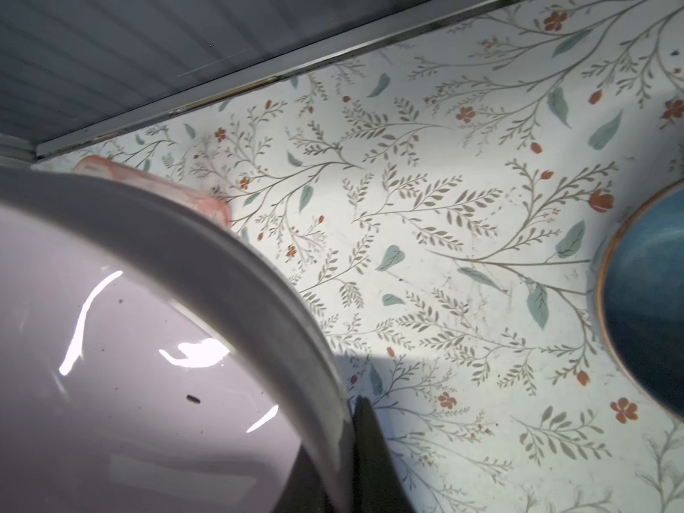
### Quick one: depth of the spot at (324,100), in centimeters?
31.9 cm

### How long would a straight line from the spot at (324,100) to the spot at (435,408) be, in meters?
0.320 m

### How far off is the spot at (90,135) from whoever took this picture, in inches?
19.9 in

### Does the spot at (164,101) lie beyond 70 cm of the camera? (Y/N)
N

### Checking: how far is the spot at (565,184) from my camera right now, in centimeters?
23.3 cm

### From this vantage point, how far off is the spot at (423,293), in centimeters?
27.8 cm

